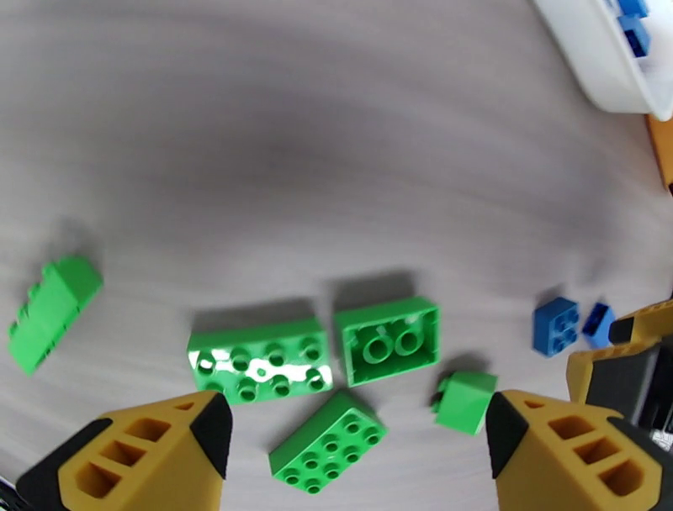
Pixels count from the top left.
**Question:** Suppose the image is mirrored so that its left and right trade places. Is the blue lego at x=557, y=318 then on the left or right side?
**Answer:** Left

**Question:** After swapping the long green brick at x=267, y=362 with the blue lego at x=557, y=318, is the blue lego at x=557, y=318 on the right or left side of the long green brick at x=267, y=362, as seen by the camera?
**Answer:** Left

